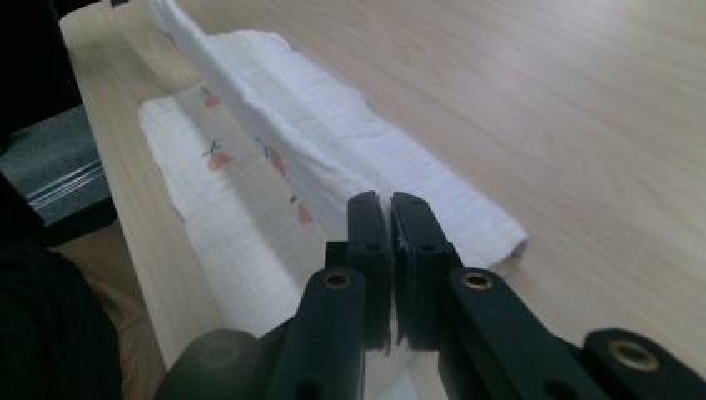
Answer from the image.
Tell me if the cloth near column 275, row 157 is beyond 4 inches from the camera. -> yes
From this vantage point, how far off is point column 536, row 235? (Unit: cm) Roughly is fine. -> Around 19 centimeters.
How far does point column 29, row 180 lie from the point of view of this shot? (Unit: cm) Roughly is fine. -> Point column 29, row 180 sits about 130 centimeters away.
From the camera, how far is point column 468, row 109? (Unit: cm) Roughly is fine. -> Roughly 25 centimeters from the viewpoint.
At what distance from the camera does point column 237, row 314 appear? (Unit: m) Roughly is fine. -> Roughly 0.18 meters.
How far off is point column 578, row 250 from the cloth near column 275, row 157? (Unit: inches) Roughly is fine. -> Best guess: 6 inches.
